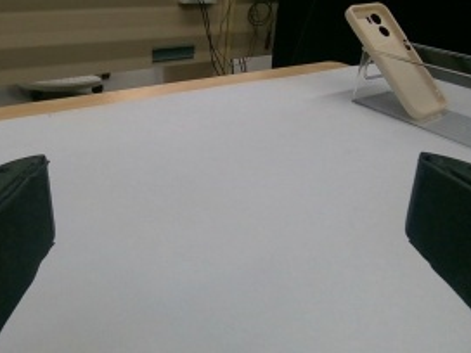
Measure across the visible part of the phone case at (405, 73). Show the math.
True size: about 17.3 cm
Edges: (361, 5), (433, 115)
Size in the image = sqrt((433 - 361)^2 + (115 - 5)^2) = 131 px
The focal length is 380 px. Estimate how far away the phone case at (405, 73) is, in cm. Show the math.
Depth = focal length * true size / size in the image = 380 * 17.3 / 131 = 50.2 cm
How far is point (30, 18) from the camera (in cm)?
130.1
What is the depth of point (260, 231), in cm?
25.9
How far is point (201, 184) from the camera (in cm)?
30.9
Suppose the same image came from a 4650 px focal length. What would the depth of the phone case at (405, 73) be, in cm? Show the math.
Depth = focal length * true size / size in the image = 4650 * 17.3 / 131 = 614.1 cm
